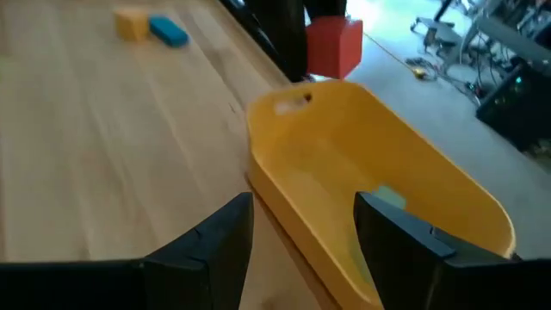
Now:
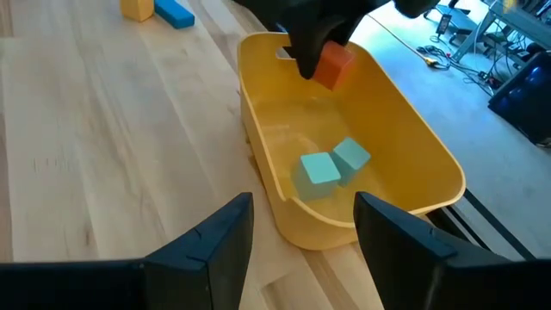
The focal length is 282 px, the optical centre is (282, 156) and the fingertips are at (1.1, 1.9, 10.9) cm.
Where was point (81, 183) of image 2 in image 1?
[77, 204]
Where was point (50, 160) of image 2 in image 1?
[47, 183]
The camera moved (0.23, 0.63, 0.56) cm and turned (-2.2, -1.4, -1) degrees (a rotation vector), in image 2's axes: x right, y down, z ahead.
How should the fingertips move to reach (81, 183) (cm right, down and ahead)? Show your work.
Same point in image 1: (77, 204)
Lens distortion: small
Corrected for the turn = (77, 204) rotated by (2.2, 1.4, 1) degrees = (88, 189)
Parallax in x = 88 - 81 = 7 px, too small to triangulate
Estimated depth: about 22.0 cm
Right of the camera: about -15.9 cm
Down from the camera: about 2.2 cm
Offset = (right, down, depth) - fingertips = (-15.9, 2.2, 22.0) - (1.1, 1.9, 10.9) = (-17.0, 0.3, 11.1) cm
Between the fingers? no
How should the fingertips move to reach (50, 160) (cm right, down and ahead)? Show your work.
Same point in image 1: (47, 183)
Lens distortion: small
Corrected for the turn = (47, 183) rotated by (2.2, 1.4, 1) degrees = (59, 168)
Parallax in x = 59 - 50 = 9 px, too small to triangulate
Estimated depth: about 22.6 cm
Right of the camera: about -18.9 cm
Down from the camera: about 0.4 cm
Offset = (right, down, depth) - fingertips = (-18.9, 0.4, 22.6) - (1.1, 1.9, 10.9) = (-20.0, -1.5, 11.7) cm
Between the fingers? no
